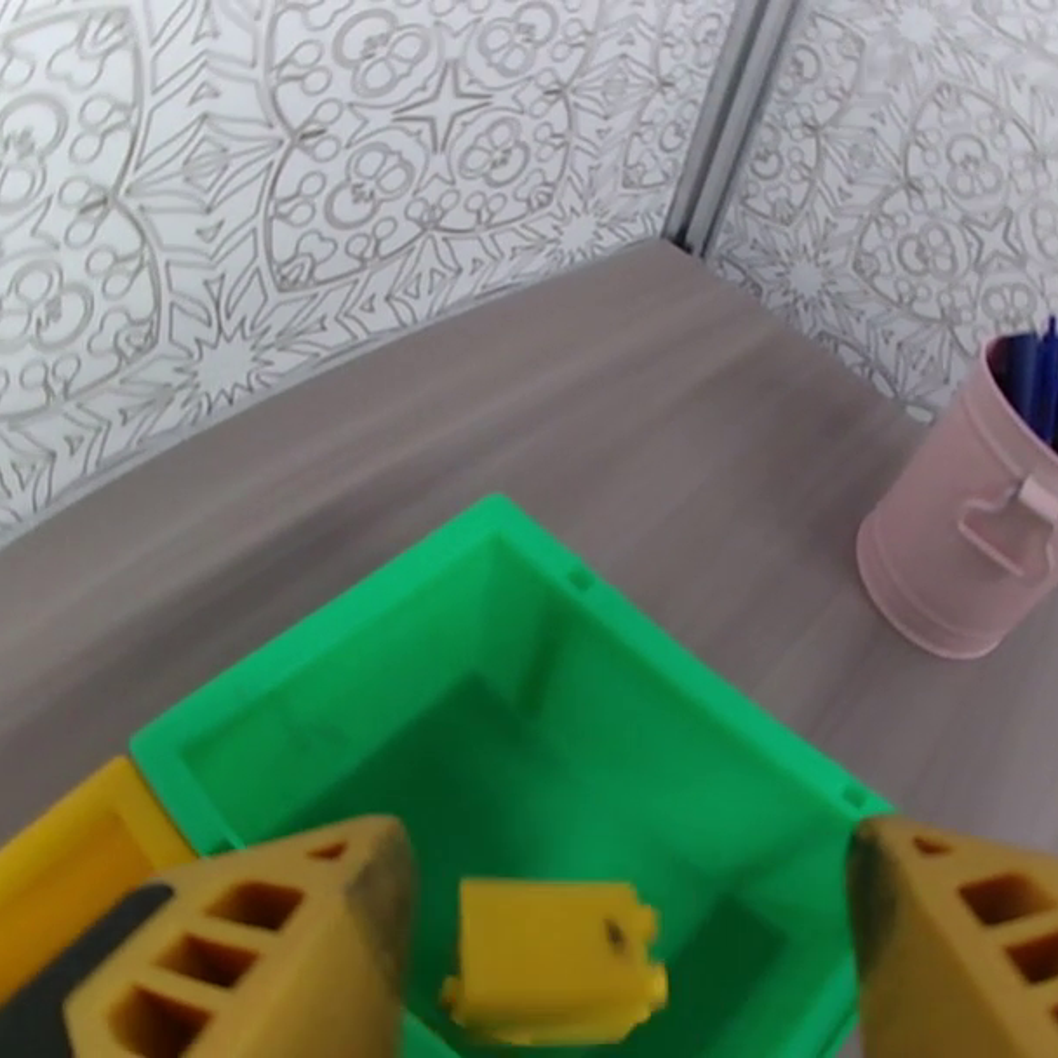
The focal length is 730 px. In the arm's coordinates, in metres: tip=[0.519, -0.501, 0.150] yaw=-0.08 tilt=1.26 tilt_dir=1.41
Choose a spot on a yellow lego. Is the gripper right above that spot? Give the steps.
Yellow lego: at (559, 971)
Spot straight below the gripper: (548, 937)
Offset right in the image ≈ 0.003 m
Offset up in the image ≈ -0.008 m
Image right, in the arm's axes = (cos(yaw), sin(yaw)) = (cos(-0.08), sin(-0.08)) = (0.997, -0.080)
Image up, in the arm's axes = (-sin(yaw), cos(yaw)) = (0.080, 0.997)
Move = offset right · image right + offset up · image up = 0.003 · (0.997, -0.080) + (-0.008) · (0.080, 0.997) = (0.002, -0.008) m
Goal = tip + move = (0.519, -0.501) + (0.002, -0.008) = (0.521, -0.509) m
Distance to move = √(0.002² + (-0.008)²) = 0.008 m
Lined up (within 0.02 m)? 0.008 < 0.02, so yes
